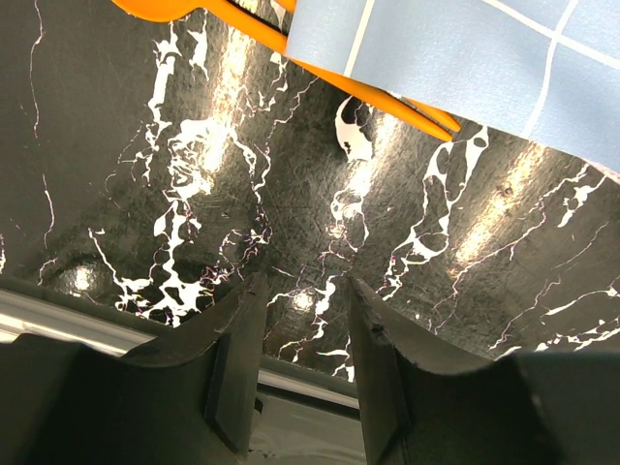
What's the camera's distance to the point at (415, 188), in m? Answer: 0.207
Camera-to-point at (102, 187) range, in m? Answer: 0.219
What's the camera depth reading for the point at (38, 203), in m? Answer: 0.228
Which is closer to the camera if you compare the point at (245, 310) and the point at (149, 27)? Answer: point at (245, 310)
